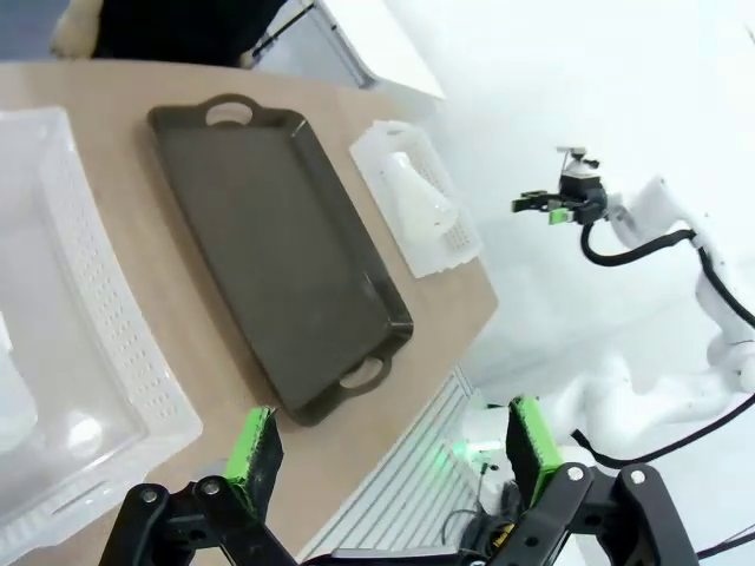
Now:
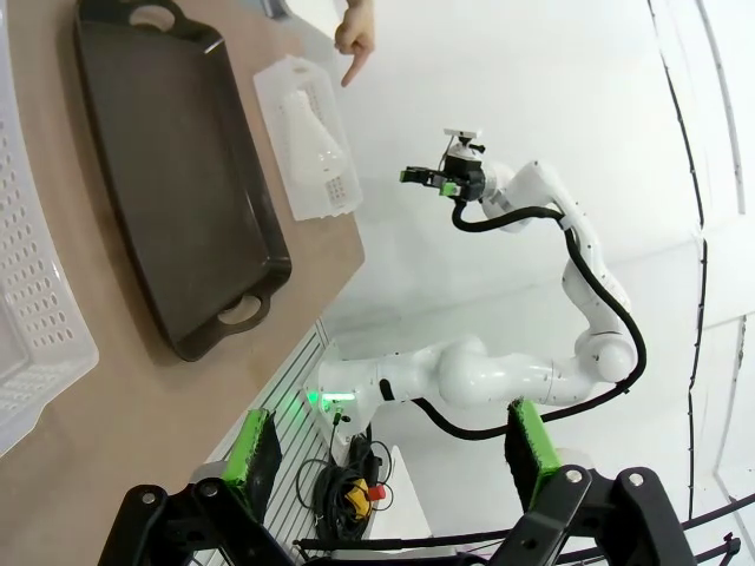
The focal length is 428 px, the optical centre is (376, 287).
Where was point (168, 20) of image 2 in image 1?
[245, 113]
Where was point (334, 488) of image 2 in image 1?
[483, 537]
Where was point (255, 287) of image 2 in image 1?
[377, 349]
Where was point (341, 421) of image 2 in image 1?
[488, 470]
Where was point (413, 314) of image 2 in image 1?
[563, 351]
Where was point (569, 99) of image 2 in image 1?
[669, 97]
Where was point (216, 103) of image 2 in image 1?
[313, 180]
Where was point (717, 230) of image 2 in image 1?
out of view
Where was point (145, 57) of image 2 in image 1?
[231, 152]
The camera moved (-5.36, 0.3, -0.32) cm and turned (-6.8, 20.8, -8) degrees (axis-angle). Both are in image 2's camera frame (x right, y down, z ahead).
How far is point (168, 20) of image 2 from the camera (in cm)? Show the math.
Same point in image 1: (245, 113)
Lens distortion: too large to triangulate
Depth ~ 41.8 cm
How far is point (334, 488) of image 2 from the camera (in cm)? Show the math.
Same point in image 1: (483, 537)
Lens distortion: too large to triangulate
Depth ~ 92.3 cm
